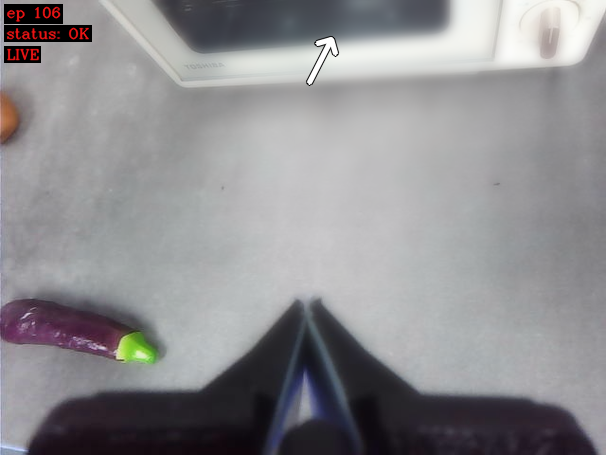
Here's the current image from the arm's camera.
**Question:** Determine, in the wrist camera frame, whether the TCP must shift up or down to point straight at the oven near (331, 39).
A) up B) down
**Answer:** A) up

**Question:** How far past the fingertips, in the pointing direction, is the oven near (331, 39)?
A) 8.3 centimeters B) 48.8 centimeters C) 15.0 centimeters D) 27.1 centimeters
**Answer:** D) 27.1 centimeters

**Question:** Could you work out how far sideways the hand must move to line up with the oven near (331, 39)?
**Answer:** 1.8 centimeters to the right.

